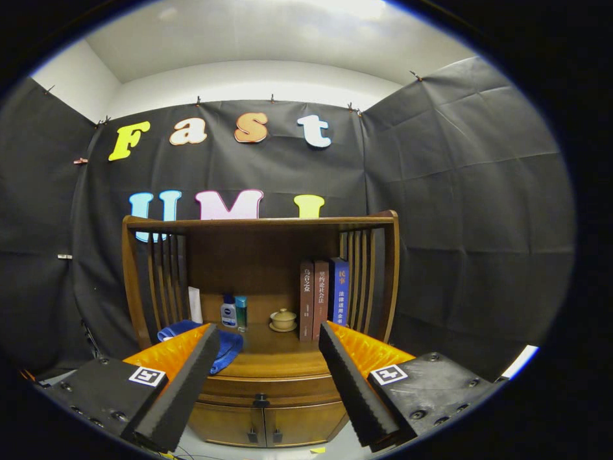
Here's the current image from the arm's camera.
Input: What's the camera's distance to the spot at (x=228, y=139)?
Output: ~96.0 cm
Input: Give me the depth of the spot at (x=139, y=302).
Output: ~30.6 cm
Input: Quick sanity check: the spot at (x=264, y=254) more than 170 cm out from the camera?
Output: Nope
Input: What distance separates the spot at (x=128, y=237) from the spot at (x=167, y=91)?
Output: ~147.4 cm
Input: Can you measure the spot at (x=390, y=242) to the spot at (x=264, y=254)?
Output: ~43.3 cm
